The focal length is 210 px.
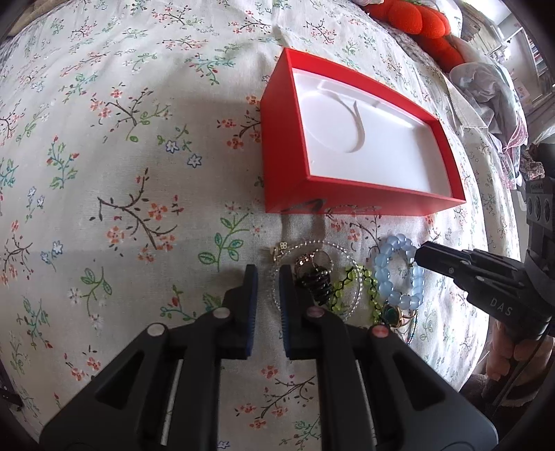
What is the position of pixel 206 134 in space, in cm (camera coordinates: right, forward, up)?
(-4.1, 13.4, 5.8)

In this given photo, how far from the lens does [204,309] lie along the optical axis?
0.11 meters

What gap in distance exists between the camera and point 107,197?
0.330 ft

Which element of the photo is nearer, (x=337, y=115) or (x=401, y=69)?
(x=337, y=115)

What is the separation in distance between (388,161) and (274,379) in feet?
0.56

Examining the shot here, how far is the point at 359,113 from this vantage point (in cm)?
13.5

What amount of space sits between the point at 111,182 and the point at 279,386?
0.557ft

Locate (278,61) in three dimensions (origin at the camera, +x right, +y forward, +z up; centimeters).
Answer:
(0.7, 10.9, 9.9)

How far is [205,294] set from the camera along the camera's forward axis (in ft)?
0.37

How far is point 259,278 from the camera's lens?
0.415ft

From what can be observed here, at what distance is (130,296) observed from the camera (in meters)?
0.10

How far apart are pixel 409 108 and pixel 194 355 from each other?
0.741 feet

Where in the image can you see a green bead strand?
[347, 284]

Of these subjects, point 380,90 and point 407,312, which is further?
point 407,312

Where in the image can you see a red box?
(277, 166)

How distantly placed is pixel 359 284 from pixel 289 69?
0.475 feet

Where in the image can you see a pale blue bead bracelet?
[388,281]

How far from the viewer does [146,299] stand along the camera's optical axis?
0.332ft

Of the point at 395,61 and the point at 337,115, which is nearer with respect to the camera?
the point at 337,115

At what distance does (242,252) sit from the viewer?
0.415ft

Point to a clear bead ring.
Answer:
[277,277]
